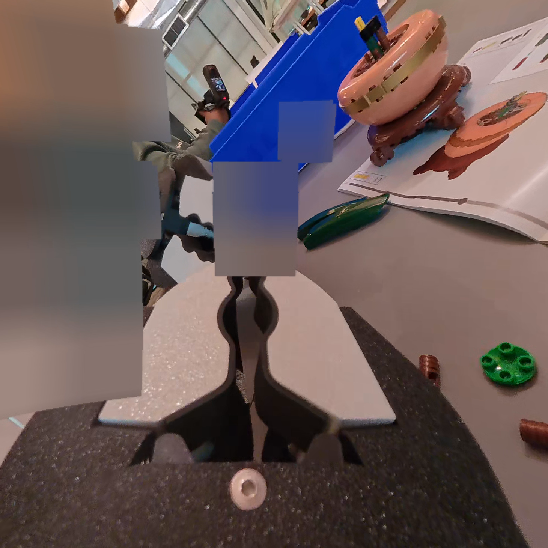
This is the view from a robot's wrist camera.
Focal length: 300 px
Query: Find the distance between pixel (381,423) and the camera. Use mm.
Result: That's 65 millimetres.
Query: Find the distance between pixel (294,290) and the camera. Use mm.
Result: That's 103 millimetres.
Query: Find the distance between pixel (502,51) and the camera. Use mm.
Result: That's 259 millimetres.
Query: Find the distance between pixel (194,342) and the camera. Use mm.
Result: That's 80 millimetres.
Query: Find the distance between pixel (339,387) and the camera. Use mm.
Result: That's 71 millimetres.
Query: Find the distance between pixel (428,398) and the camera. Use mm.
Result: That's 71 millimetres.
